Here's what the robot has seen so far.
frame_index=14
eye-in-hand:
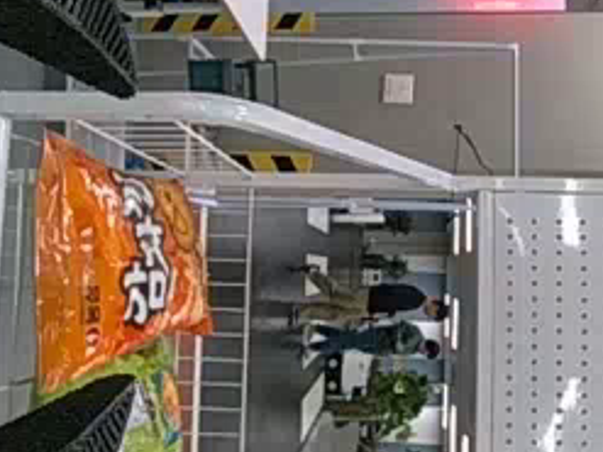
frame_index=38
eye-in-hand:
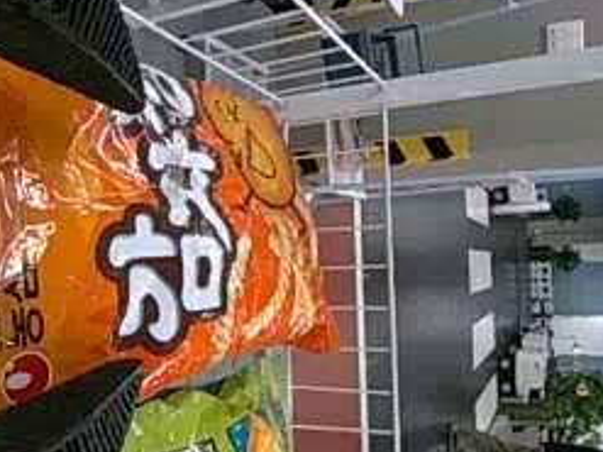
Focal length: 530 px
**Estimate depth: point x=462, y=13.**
About 198 cm.

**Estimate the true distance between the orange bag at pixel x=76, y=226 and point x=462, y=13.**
About 209 cm.

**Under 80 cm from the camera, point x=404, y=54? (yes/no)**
No.

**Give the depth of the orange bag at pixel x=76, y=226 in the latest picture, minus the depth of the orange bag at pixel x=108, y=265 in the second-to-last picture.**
-20 cm.

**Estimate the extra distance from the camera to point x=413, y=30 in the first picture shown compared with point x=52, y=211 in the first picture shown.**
About 192 cm.

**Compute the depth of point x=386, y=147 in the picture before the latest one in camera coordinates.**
About 222 cm.

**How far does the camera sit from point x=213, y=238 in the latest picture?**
About 23 cm.

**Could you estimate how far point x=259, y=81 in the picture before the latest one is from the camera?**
About 212 cm.

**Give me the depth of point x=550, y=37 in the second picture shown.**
About 182 cm.

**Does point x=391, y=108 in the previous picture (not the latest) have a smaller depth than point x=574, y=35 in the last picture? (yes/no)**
No.

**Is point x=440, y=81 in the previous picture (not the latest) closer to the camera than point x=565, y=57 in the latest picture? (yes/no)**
No.

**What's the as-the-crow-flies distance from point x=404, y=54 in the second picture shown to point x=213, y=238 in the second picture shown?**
About 176 cm.

